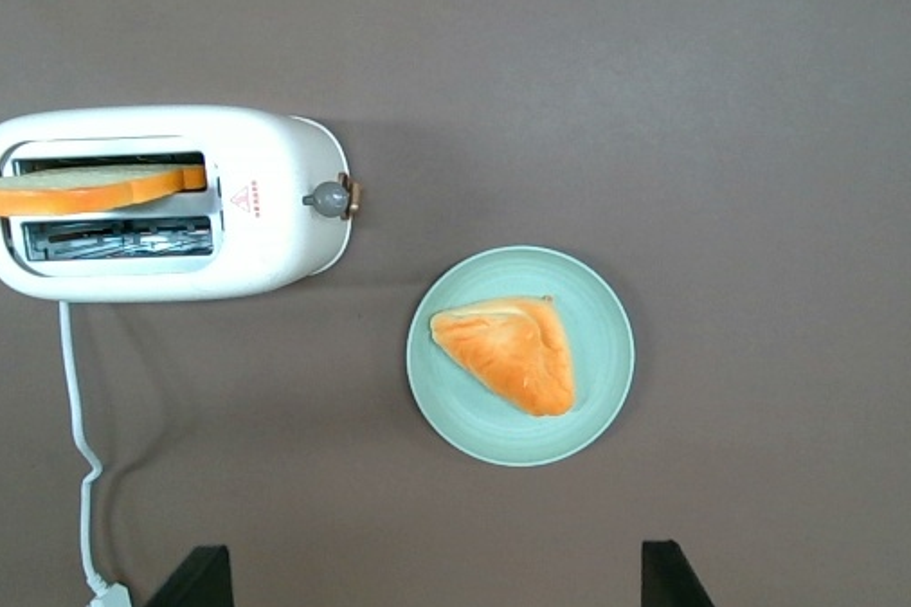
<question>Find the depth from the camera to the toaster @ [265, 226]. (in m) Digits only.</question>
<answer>0.453</answer>
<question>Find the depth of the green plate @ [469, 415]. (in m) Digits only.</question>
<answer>0.635</answer>
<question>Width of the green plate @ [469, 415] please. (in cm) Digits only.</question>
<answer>20.0</answer>
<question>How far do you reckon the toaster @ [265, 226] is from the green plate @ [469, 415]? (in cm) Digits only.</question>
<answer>27.1</answer>
